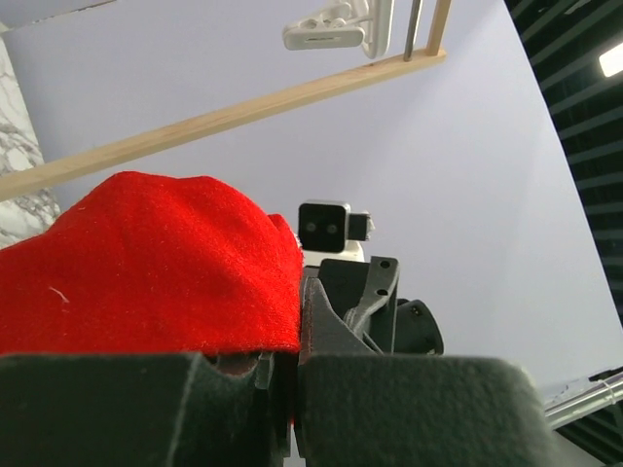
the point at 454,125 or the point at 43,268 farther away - The point at 454,125
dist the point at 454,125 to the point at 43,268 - 0.783 m
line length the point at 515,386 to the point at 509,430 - 0.004 m
